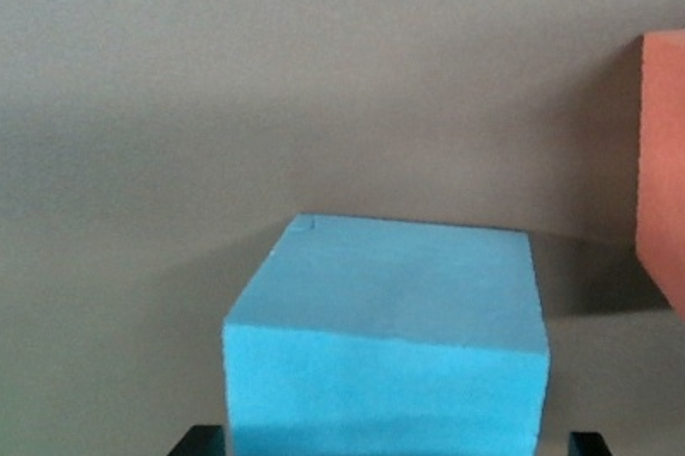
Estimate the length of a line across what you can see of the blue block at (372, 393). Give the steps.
Physical span ≈ 5.9 cm
Endpoints: (227, 381), (541, 409)
Apparent span = √((541 − 227)² + (409 − 381)²) = 315 px
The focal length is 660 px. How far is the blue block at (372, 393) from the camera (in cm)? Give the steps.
Depth = focal length × physical span ÷ apparent span = 660 × 5.9 ÷ 315 = 12.4 cm
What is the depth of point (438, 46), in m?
0.156
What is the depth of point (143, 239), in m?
0.176
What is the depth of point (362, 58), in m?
0.157
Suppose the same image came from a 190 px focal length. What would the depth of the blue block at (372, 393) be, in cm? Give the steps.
Depth = focal length × physical span ÷ apparent span = 190 × 5.9 ÷ 315 = 3.6 cm
